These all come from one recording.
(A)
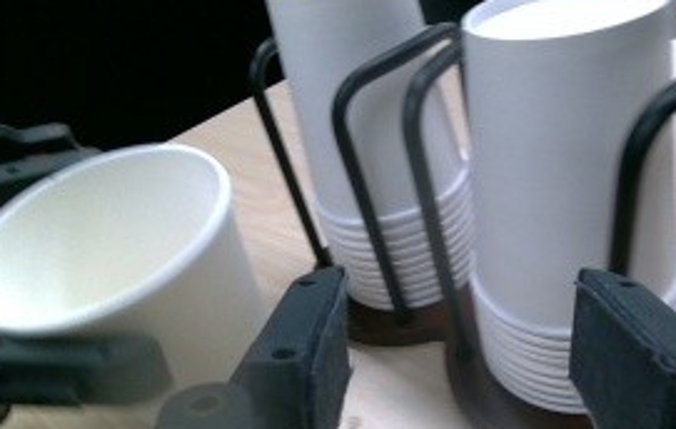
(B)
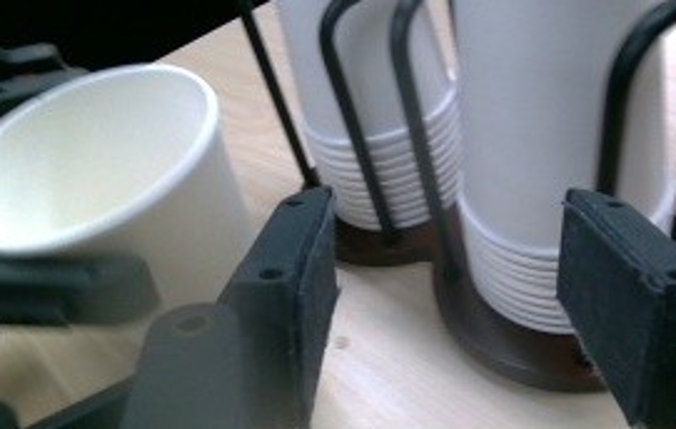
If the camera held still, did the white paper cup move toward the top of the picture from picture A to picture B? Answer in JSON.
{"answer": "yes"}
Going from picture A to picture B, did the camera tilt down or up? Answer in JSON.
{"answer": "down"}
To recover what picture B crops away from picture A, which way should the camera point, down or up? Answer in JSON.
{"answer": "up"}
